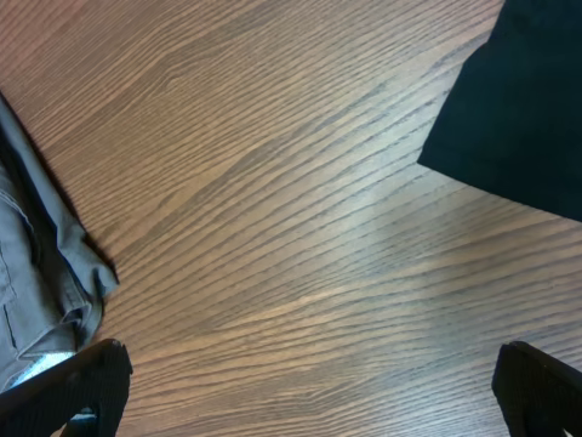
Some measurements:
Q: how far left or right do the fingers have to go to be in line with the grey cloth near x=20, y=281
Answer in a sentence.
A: To line the gripper up with the grey cloth near x=20, y=281, it needs to move 11.2 in left.
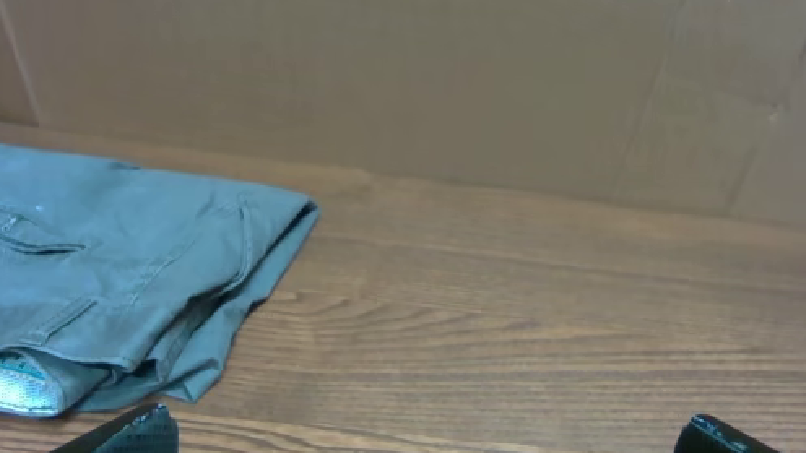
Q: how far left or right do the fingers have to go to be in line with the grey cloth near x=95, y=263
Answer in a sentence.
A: To line the gripper up with the grey cloth near x=95, y=263, it needs to move 8.4 in left.
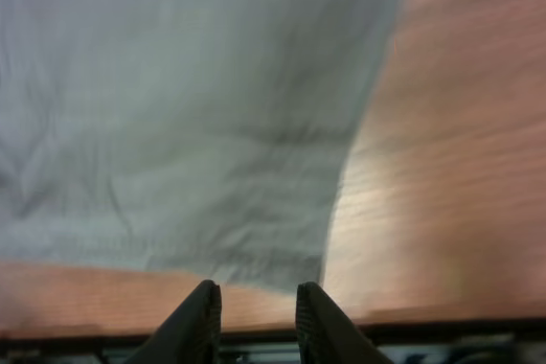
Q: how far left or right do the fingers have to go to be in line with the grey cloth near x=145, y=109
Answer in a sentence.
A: To line the gripper up with the grey cloth near x=145, y=109, it needs to move 3.2 in left.
